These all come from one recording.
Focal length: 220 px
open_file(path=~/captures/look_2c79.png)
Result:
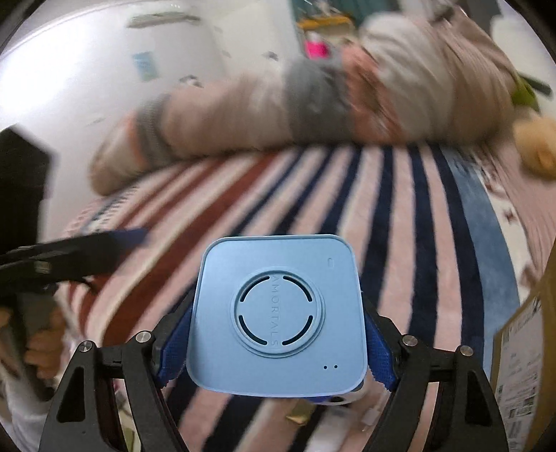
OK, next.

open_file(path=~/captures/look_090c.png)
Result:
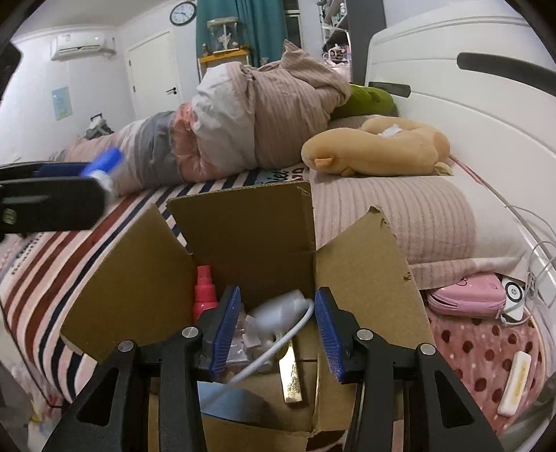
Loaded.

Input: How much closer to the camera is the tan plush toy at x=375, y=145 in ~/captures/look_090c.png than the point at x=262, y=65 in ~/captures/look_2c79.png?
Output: 216.5 centimeters.
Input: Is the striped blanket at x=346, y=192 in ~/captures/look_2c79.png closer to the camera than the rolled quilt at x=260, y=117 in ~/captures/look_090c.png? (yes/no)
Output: Yes.
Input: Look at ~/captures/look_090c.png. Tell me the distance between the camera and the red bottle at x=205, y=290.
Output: 21.4 centimeters.
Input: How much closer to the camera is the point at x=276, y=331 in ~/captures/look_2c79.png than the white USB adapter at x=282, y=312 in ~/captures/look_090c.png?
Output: 13.3 centimeters.
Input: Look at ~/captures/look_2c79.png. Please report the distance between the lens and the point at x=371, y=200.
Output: 33.7 centimeters.
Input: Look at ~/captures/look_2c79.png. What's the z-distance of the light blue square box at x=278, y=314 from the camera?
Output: 8.8 centimeters.
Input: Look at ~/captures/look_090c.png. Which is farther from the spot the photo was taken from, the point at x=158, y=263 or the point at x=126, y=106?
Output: The point at x=126, y=106.
